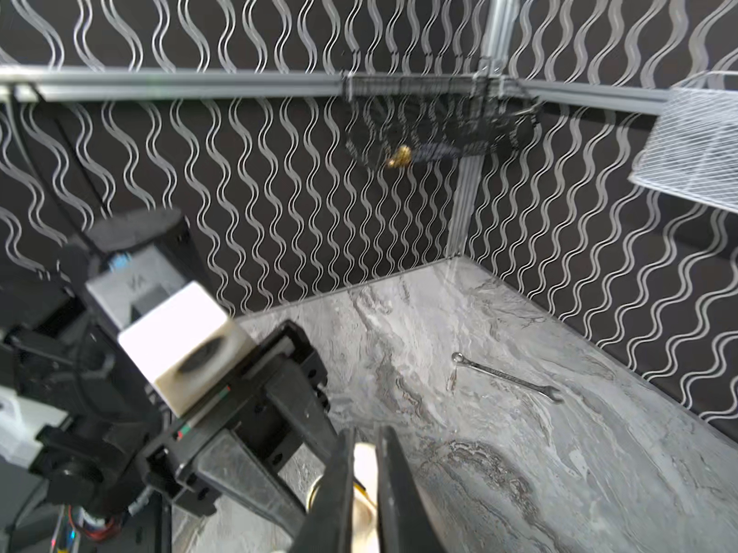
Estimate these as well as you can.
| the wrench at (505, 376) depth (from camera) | 531mm |
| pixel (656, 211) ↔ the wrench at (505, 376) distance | 355mm |
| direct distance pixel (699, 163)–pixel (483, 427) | 402mm |
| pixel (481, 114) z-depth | 681mm |
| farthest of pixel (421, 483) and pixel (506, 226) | pixel (506, 226) |
